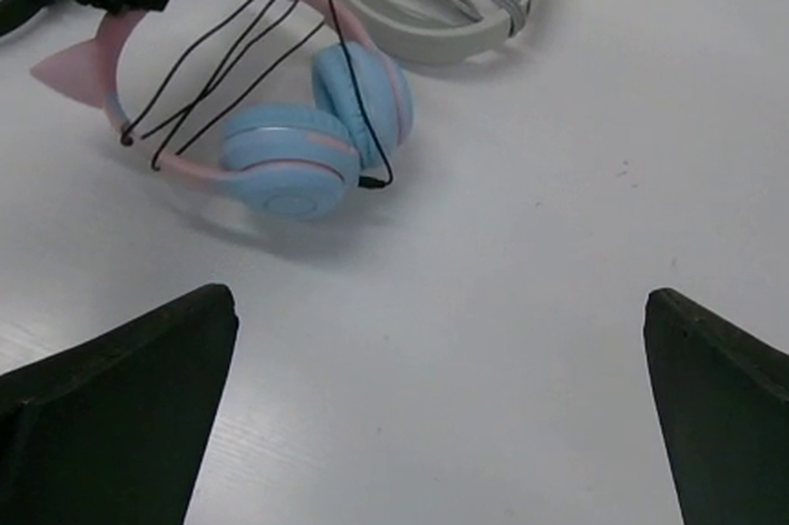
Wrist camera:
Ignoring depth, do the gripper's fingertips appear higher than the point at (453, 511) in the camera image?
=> yes
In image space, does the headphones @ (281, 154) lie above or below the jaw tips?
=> above
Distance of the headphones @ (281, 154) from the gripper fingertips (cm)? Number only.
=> 31.0
